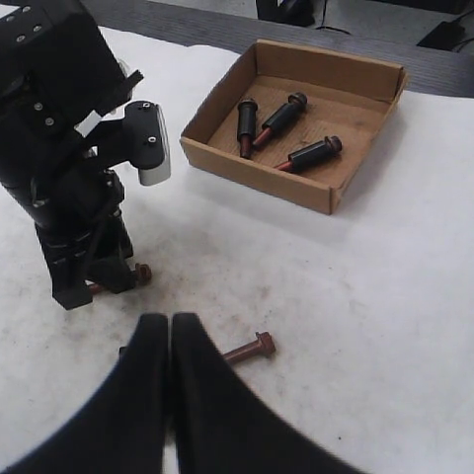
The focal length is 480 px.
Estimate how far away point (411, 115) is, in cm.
46.4
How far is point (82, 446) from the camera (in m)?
0.07
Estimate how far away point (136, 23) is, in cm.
66.6
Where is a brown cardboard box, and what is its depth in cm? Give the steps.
Pixel: (353, 91)
Endpoints: (215, 86), (370, 143)
Span in pixels = √((370 - 215)² + (143 - 86)²) = 165 px
Real span ≈ 16.0 cm
Distance = focal length · real span / span in pixels = 480 · 16.0 / 165 = 46.5 cm
